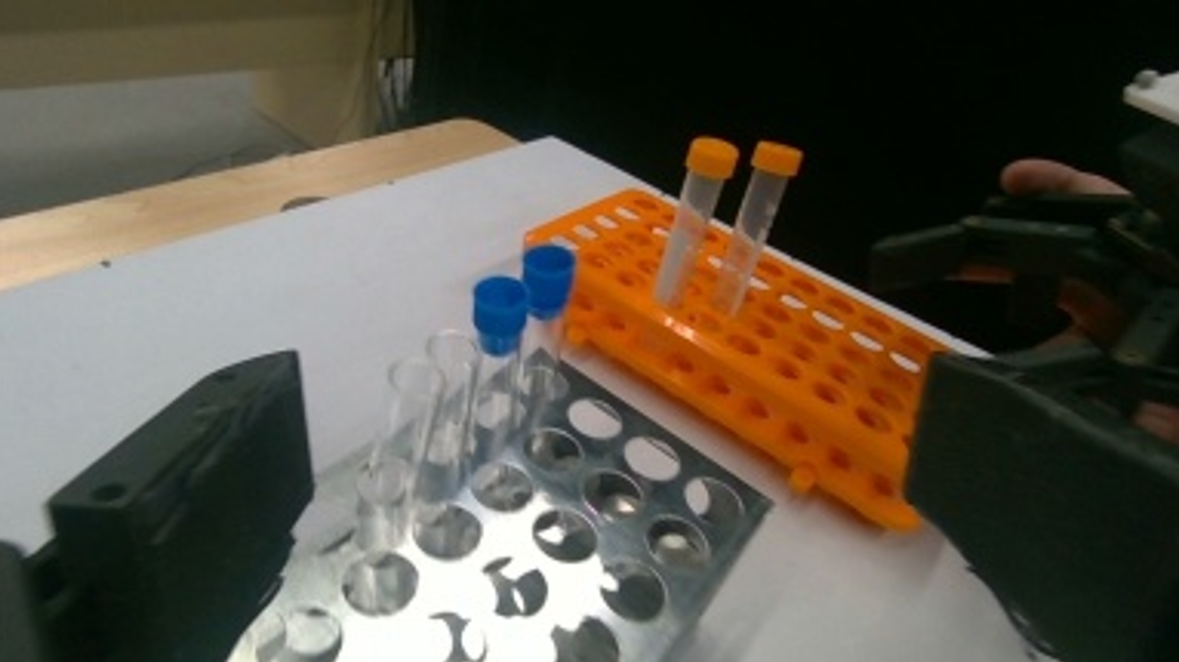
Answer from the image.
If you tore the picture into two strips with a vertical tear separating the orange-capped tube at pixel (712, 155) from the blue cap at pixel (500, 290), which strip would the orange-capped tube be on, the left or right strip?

Right

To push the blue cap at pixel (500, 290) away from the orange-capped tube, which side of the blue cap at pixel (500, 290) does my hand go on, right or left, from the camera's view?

Right

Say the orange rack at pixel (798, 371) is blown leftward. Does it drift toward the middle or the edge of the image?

The middle

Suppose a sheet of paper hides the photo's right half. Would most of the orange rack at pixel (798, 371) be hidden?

Yes

